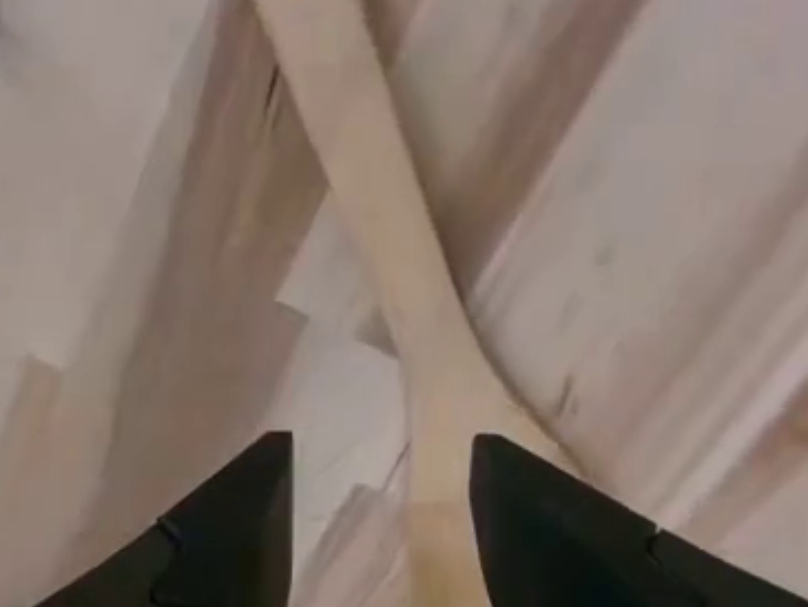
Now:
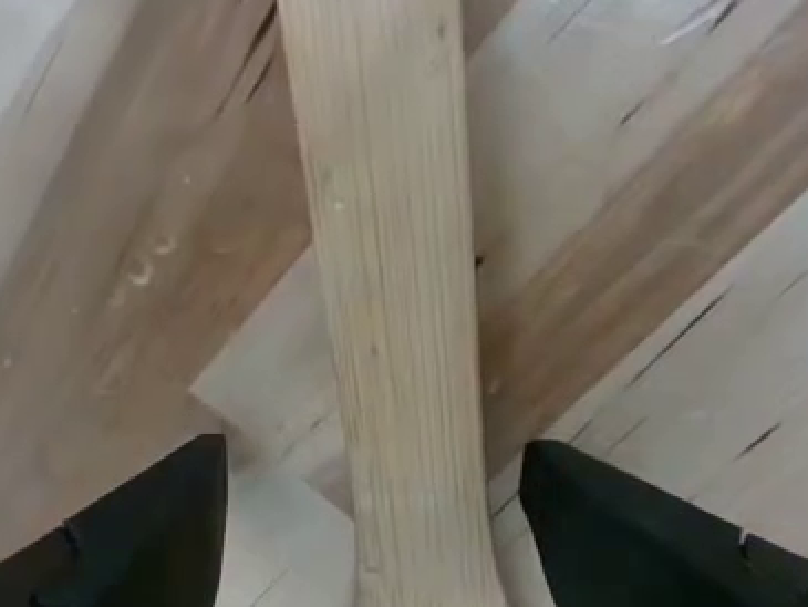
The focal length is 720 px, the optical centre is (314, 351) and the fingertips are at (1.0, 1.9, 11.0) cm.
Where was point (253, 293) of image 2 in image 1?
[300, 233]
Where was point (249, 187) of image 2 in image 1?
[282, 177]
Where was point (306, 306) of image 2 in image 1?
[332, 226]
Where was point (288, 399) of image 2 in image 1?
[332, 293]
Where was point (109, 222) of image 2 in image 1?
[213, 215]
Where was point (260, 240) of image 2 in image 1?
[297, 201]
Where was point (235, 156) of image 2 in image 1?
[272, 162]
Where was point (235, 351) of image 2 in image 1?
[297, 269]
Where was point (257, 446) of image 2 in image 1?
[321, 325]
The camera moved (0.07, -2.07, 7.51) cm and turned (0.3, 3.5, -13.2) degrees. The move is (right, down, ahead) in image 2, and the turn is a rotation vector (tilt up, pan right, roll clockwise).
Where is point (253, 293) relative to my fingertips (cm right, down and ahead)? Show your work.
Match in image 1: (300, 233)
Lens distortion: small
With the camera's turn undone = (300, 233) rotated by (-0.3, -3.5, 13.2) degrees = (283, 231)
Parallax in y = 231 - 293 = -62 px
Pixels from centre = 231 - 351 = -120 px
Depth = (focal length * move down - pixels from centre * move ahead) / parallax = (720 * (-2.07) - (-120) * 7.51) / (-62) = (-1490.4 - (-901.2)) / (-62) = -589.2 / (-62) = 9.5 cm
Right of the camera = (x - centre x) * depth / focal length = (253 - 314) * 9.5 / 720 = -0.8 cm
Down from the camera = (y - centre y) * depth / focal length = (293 - 351) * 9.5 / 720 = -0.8 cm
From the fingertips = (right, down, depth) - fingertips = (-0.8, -0.8, 9.5) - (1.0, 1.9, 11.0) = (-1.8, -2.7, -1.5) cm
Between the fingers? no
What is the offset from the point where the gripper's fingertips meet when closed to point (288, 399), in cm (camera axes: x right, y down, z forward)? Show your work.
Match in image 1: (332, 293)
Lens distortion: small
With the camera's turn undone = (332, 293) rotated by (-0.3, -3.5, 13.2) degrees = (301, 297)
Parallax in y = 297 - 399 = -102 px
Pixels from centre = 297 - 351 = -54 px
Depth = (focal length * move down - pixels from centre * move ahead) / parallax = (720 * (-2.07) - (-54) * 7.51) / (-102) = (-1490.4 - (-405.54)) / (-102) = -1084.86 / (-102) = 10.6 cm
Right of the camera = (x - centre x) * depth / focal length = (288 - 314) * 10.6 / 720 = -0.4 cm
Down from the camera = (y - centre y) * depth / focal length = (399 - 351) * 10.6 / 720 = 0.7 cm
From the fingertips = (right, down, depth) - fingertips = (-0.4, 0.7, 10.6) - (1.0, 1.9, 11.0) = (-1.4, -1.2, -0.4) cm
Between the fingers? maybe
